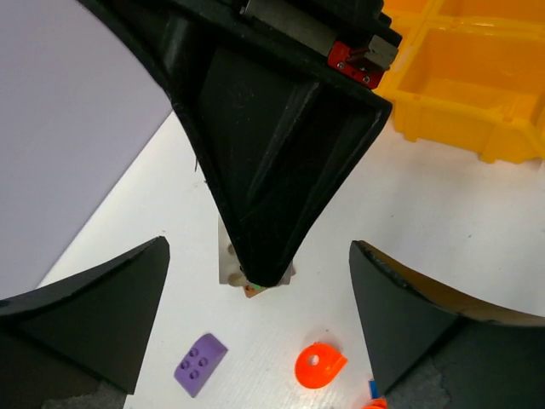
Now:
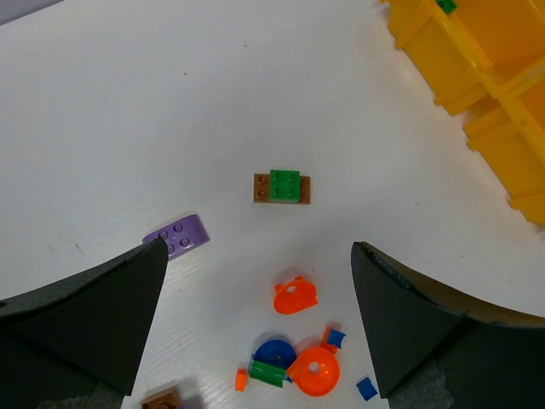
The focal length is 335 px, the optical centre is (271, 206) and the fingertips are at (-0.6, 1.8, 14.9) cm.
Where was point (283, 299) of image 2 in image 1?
[310, 373]
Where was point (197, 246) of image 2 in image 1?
[217, 360]
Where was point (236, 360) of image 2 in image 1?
out of view
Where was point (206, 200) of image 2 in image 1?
[212, 317]
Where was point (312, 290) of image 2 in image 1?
[335, 351]
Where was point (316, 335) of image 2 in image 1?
[364, 395]
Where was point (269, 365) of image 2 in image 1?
out of view
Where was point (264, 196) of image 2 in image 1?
[252, 289]
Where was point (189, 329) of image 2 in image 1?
out of view
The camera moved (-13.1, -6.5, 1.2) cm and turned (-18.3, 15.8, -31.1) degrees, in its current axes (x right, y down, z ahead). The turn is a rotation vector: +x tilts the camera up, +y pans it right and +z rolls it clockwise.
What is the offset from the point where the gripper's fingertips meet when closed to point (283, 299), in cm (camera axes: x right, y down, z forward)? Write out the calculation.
In image 1: (310, 373)
Lens distortion: small
With the camera's turn undone = (310, 373) rotated by (18.3, -15.8, 31.1) degrees = (162, 234)
Parallax in x = 162 - 283 = -121 px
Pixels from centre = 162 - 271 = -109 px
Depth = (focal length * move right - pixels from centre * move ahead) / parallax = (335 * (-13.1) - (-109) * 1.2) / (-121) = (-4388.5 - (-130.8)) / (-121) = -4257.7 / (-121) = 35.2 cm
Right of the camera = (x - centre x) * depth / focal length = (283 - 271) * 35.2 / 335 = 1.3 cm
Down from the camera = (y - centre y) * depth / focal length = (299 - 206) * 35.2 / 335 = 9.8 cm
Offset = (right, down, depth) - fingertips = (1.3, 9.8, 35.2) - (-0.6, 1.8, 14.9) = (1.9, 8.0, 20.3) cm
Between the fingers? no
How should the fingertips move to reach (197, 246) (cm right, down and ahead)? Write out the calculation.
In image 1: (217, 360)
Lens distortion: small
With the camera's turn undone = (217, 360) rotated by (18.3, -15.8, 31.1) degrees = (78, 182)
Parallax in x = 78 - 197 = -119 px
Pixels from centre = 78 - 271 = -193 px
Depth = (focal length * move right - pixels from centre * move ahead) / parallax = (335 * (-13.1) - (-193) * 1.2) / (-119) = (-4388.5 - (-231.6)) / (-119) = -4156.9 / (-119) = 34.9 cm
Right of the camera = (x - centre x) * depth / focal length = (197 - 271) * 34.9 / 335 = -7.7 cm
Down from the camera = (y - centre y) * depth / focal length = (246 - 206) * 34.9 / 335 = 4.2 cm
Offset = (right, down, depth) - fingertips = (-7.7, 4.2, 34.9) - (-0.6, 1.8, 14.9) = (-7.1, 2.4, 20.0) cm
Between the fingers? no
